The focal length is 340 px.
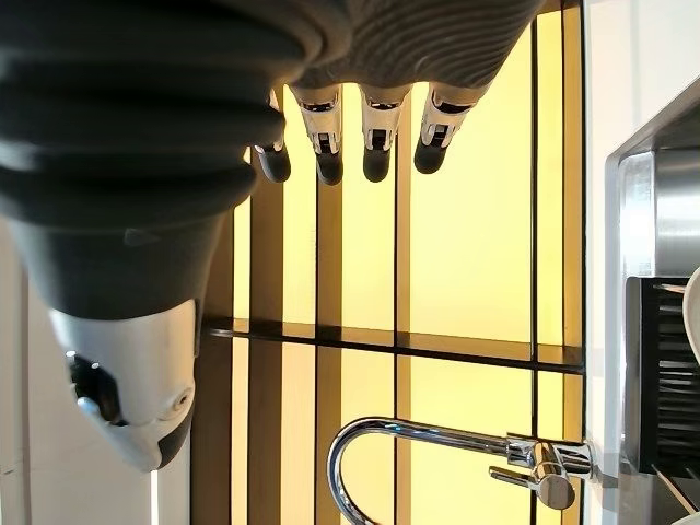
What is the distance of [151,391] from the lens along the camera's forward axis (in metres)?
0.071

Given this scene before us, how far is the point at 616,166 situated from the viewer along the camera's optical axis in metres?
0.430

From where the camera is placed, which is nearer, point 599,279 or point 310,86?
point 310,86

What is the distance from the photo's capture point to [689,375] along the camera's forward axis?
359 millimetres

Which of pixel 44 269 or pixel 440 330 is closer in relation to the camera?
pixel 44 269

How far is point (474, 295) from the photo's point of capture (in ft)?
2.240

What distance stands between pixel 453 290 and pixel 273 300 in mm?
428

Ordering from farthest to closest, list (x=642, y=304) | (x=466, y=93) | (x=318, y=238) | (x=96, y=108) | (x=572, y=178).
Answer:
(x=318, y=238)
(x=572, y=178)
(x=642, y=304)
(x=466, y=93)
(x=96, y=108)

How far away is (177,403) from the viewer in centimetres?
7.7

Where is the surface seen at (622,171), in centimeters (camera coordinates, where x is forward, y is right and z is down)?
(42.2, 35.2, -13.1)

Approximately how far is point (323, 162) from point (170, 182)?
12.9 centimetres

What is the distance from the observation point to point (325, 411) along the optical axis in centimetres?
81.6

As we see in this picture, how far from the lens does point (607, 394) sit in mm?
429

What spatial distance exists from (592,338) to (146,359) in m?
0.559

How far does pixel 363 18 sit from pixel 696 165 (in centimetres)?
50.4

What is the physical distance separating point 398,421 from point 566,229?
0.444 meters

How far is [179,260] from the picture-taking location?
0.202 ft

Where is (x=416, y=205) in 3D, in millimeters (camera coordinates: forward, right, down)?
(721, 172, -153)

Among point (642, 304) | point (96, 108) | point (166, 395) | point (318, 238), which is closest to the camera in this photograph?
point (96, 108)

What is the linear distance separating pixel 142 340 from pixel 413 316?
2.316 feet

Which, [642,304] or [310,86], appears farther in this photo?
[642,304]

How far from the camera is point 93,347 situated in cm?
6.4

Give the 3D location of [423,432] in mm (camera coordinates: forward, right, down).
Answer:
(527, 137, 234)
